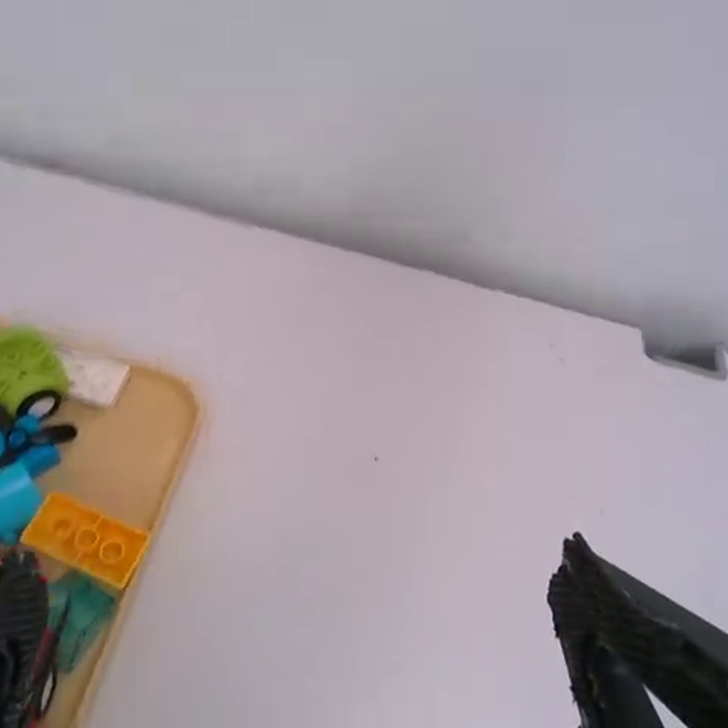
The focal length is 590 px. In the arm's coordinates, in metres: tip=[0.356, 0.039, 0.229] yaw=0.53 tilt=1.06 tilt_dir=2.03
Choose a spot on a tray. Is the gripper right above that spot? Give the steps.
Tray: pixel (137, 446)
Going straight down, the gripper lands at: (234, 715)
Offset right in the image: about -0.070 m
Offset up in the image: about 0.150 m
Image right, in the arm's axes = (cos(yaw), sin(yaw)) = (cos(0.53), sin(0.53)) = (0.863, 0.506)
Image up, in the arm's axes = (-sin(yaw), cos(yaw)) = (-0.506, 0.863)
Move = offset right * image right + offset up * image up = -0.070 * (0.863, 0.506) + 0.150 * (-0.506, 0.863) = (-0.136, 0.094) m
Target = tip + move = (0.356, 0.039) + (-0.136, 0.094) = (0.220, 0.133) m
Length of the move = sqrt((-0.136)^2 + 0.094^2) = 0.165 m
Lined up (within 0.02 m)? 0.165 >= 0.02, so no
